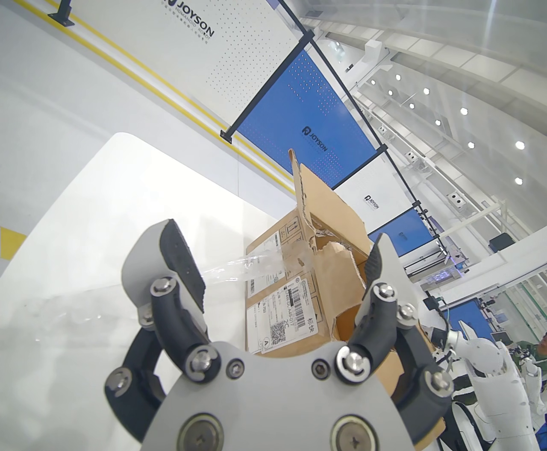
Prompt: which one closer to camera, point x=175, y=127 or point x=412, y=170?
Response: Point x=175, y=127.

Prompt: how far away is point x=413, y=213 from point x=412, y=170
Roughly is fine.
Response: ~12 ft.

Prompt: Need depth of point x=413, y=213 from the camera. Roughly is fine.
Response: ~11 ft.

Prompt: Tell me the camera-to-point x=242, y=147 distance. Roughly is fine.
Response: ~7 ft.

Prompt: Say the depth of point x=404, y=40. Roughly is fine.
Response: ~18 ft.

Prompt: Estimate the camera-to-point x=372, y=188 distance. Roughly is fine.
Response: ~9 ft.

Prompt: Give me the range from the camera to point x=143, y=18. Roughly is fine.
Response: ~4 ft.

